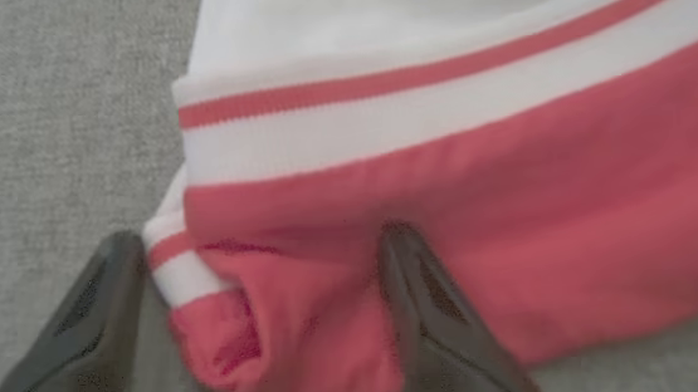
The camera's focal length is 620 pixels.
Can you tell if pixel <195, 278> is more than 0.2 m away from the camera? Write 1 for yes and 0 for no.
0
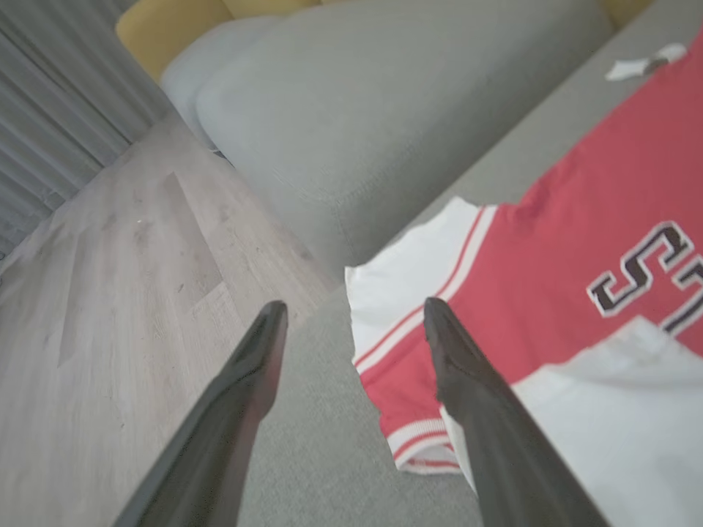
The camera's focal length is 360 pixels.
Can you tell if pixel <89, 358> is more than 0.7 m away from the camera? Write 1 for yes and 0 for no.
1
